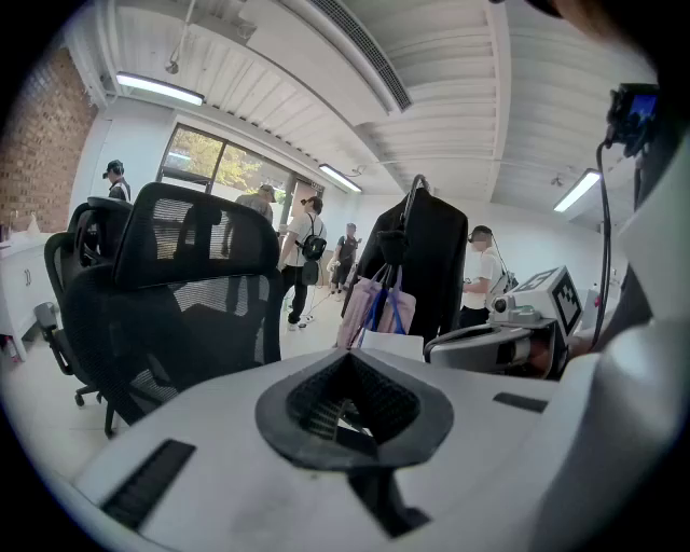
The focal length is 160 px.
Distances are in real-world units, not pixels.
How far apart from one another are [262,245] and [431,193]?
12.716ft

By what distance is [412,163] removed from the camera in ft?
8.385

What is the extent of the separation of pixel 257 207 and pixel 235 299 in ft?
4.923

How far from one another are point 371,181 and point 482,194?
2.436 meters

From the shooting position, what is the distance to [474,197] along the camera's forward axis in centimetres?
262.0

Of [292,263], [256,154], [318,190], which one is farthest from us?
[318,190]

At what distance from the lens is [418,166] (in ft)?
8.485

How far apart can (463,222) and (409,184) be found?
3459mm

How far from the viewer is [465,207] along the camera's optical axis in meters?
2.749

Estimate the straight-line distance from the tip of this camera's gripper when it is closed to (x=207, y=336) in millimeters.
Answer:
398

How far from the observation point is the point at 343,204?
4314mm

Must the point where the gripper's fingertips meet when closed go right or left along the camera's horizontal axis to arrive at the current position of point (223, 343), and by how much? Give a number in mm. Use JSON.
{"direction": "left", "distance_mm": 320}

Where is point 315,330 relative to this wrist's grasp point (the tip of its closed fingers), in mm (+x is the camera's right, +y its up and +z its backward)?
(-402, -771, -1953)

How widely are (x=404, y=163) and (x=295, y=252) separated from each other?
261.4cm

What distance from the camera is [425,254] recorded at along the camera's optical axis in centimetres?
66.7

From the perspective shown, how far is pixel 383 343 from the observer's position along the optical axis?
0.585 meters

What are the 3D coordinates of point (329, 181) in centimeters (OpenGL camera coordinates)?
(-39.6, 220.3, -382.3)

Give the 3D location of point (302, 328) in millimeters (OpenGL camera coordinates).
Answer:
(-562, -790, -2036)

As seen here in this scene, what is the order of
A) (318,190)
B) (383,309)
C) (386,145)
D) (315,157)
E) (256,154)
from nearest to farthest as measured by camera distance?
1. (383,309)
2. (386,145)
3. (256,154)
4. (315,157)
5. (318,190)

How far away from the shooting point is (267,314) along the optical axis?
0.481 m

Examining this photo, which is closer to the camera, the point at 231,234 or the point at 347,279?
the point at 231,234

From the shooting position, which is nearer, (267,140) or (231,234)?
(231,234)

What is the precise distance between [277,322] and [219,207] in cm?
38.6

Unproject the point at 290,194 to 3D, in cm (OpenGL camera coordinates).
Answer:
(-125.6, 171.0, -346.5)

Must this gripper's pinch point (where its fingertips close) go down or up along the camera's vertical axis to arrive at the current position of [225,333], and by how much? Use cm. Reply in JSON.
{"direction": "down", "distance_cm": 11.5}

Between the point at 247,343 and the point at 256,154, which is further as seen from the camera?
the point at 256,154

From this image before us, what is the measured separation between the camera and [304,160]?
303.5cm
